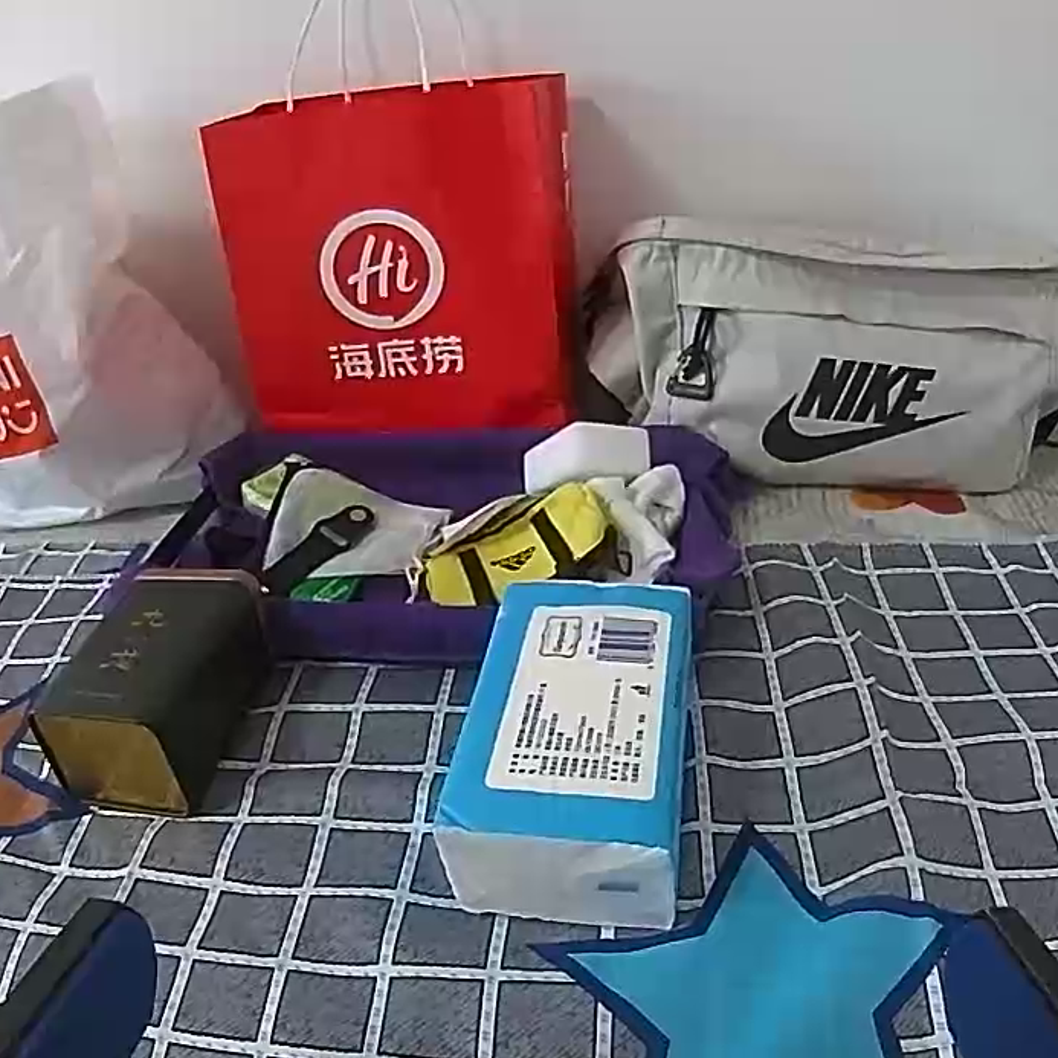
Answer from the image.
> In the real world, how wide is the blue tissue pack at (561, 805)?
0.089 m
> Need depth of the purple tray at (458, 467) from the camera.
0.648 m
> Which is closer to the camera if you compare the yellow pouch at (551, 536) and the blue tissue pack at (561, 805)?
The blue tissue pack
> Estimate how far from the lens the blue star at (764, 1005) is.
0.324 m
